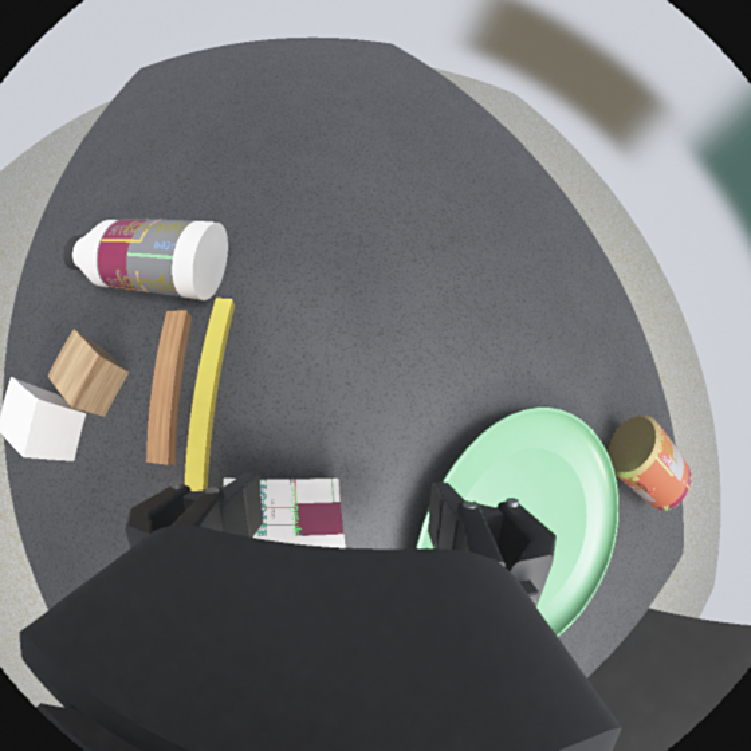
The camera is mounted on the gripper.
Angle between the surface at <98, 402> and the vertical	0 deg
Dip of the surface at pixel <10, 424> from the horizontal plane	0 deg
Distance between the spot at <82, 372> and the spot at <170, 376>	6 cm
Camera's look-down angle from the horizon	70 deg
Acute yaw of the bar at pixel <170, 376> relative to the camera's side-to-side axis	88 deg
